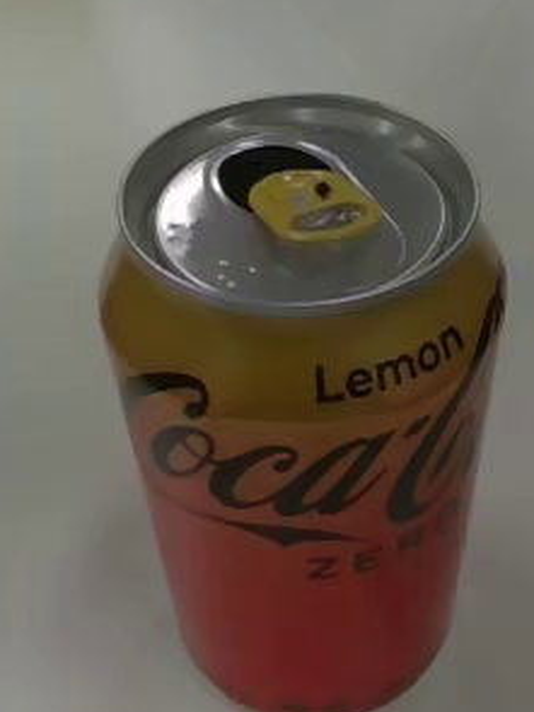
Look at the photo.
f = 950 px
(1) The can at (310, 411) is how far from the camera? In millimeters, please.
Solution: 135 millimeters
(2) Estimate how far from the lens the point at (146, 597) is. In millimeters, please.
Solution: 235 millimeters
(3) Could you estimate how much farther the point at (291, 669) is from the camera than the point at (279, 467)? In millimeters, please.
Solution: 47 millimeters
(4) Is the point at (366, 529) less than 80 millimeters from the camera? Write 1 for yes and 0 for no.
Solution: 0
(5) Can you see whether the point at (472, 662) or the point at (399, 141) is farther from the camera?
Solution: the point at (472, 662)
